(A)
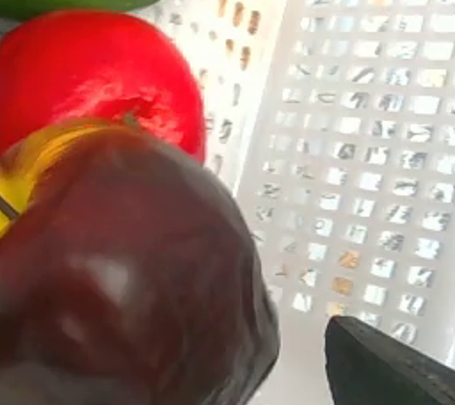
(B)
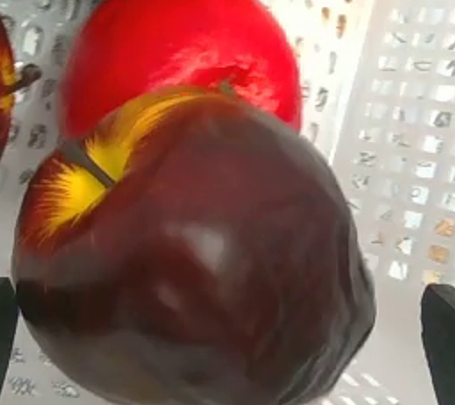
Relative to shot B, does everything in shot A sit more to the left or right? Left
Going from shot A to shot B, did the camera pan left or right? Left
